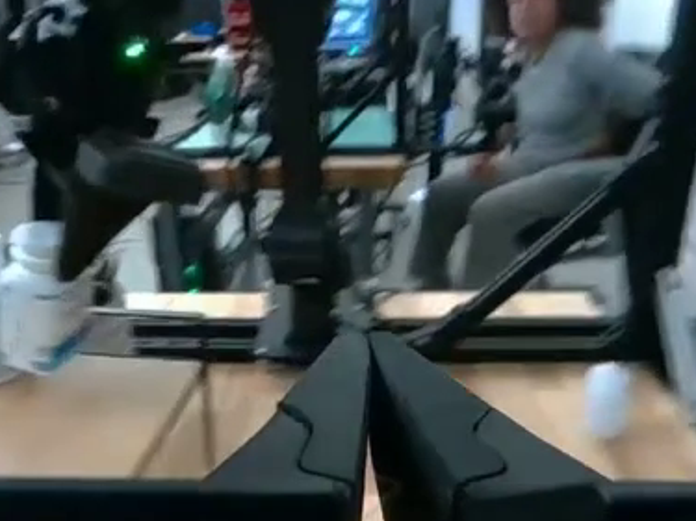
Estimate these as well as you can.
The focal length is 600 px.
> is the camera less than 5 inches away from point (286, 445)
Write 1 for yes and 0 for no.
1
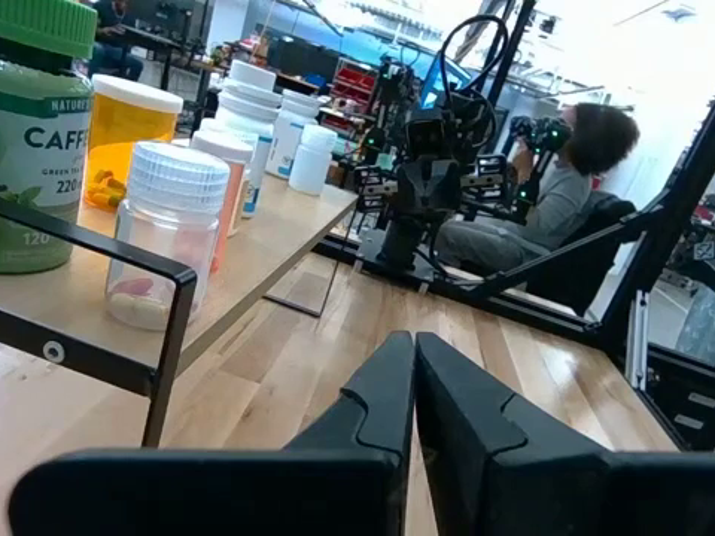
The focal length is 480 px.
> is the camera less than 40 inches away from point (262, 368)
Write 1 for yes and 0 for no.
1
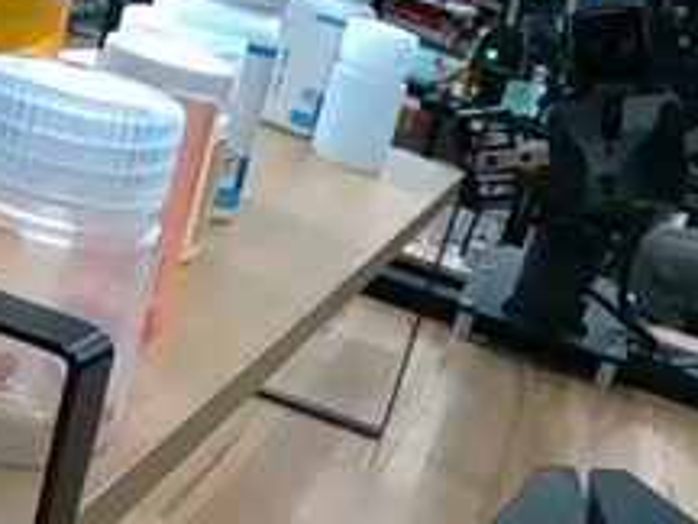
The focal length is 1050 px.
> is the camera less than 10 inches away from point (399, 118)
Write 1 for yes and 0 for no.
0
